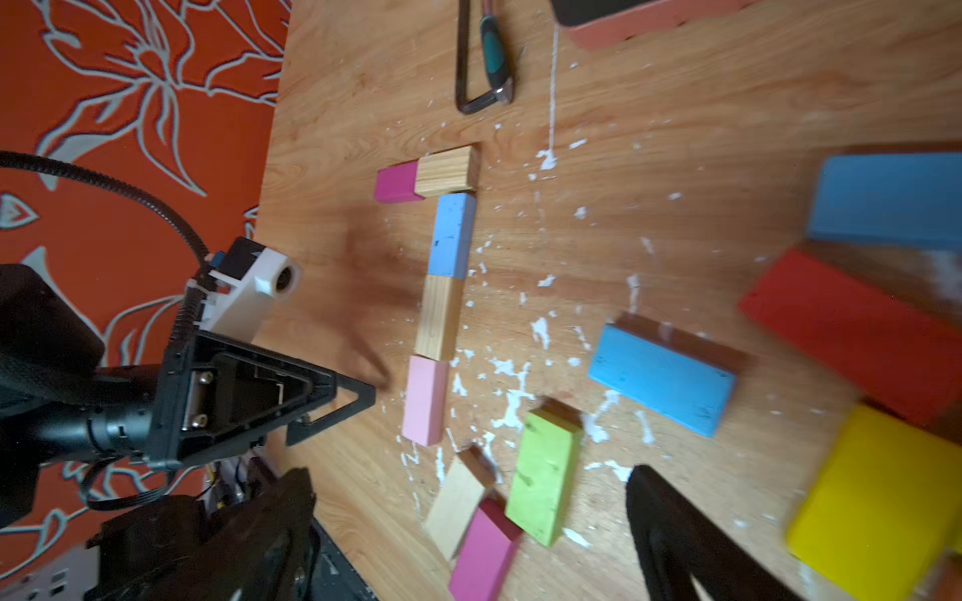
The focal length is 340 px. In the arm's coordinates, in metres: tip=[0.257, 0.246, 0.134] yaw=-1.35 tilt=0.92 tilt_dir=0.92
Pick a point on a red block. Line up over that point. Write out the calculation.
Red block: pixel (854, 322)
Spot straight below the gripper: (614, 426)
Error right in the picture ≈ 0.093 m
Error up in the picture ≈ 0.046 m
Picture right, in the arm's axes = (cos(yaw), sin(yaw)) = (cos(-1.35), sin(-1.35)) = (0.219, -0.976)
Picture up, in the arm's axes = (-sin(yaw), cos(yaw)) = (0.976, 0.219)
Move = error right * picture right + error up * picture up = 0.093 * (0.219, -0.976) + 0.046 * (0.976, 0.219) = (0.065, -0.081) m
New position = tip + move = (0.257, 0.246) + (0.065, -0.081) = (0.322, 0.165) m
Distance to move = sqrt(0.065^2 + (-0.081)^2) = 0.104 m
Lined up before moving (within 0.02 m)? 0.104 >= 0.02, so no
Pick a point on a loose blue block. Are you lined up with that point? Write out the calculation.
Loose blue block: pixel (661, 385)
Spot straight below the gripper: (614, 426)
Error right in the picture ≈ 0.029 m
Error up in the picture ≈ 0.022 m
Picture right, in the arm's axes = (cos(yaw), sin(yaw)) = (cos(-1.35), sin(-1.35)) = (0.219, -0.976)
Picture up, in the arm's axes = (-sin(yaw), cos(yaw)) = (0.976, 0.219)
Move = error right * picture right + error up * picture up = 0.029 * (0.219, -0.976) + 0.022 * (0.976, 0.219) = (0.028, -0.023) m
New position = tip + move = (0.257, 0.246) + (0.028, -0.023) = (0.285, 0.223) m
Distance to move = sqrt(0.028^2 + (-0.023)^2) = 0.036 m
Lined up (within 0.02 m)? 0.036 >= 0.02, so no
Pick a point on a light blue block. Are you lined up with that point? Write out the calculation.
Light blue block: pixel (452, 236)
Spot straight below the gripper: (614, 426)
Error right in the picture ≈ -0.105 m
Error up in the picture ≈ 0.121 m
Picture right, in the arm's axes = (cos(yaw), sin(yaw)) = (cos(-1.35), sin(-1.35)) = (0.219, -0.976)
Picture up, in the arm's axes = (-sin(yaw), cos(yaw)) = (0.976, 0.219)
Move = error right * picture right + error up * picture up = -0.105 * (0.219, -0.976) + 0.121 * (0.976, 0.219) = (0.095, 0.129) m
New position = tip + move = (0.257, 0.246) + (0.095, 0.129) = (0.352, 0.375) m
Distance to move = sqrt(0.095^2 + 0.129^2) = 0.160 m
Lined up (within 0.02 m)? 0.160 >= 0.02, so no
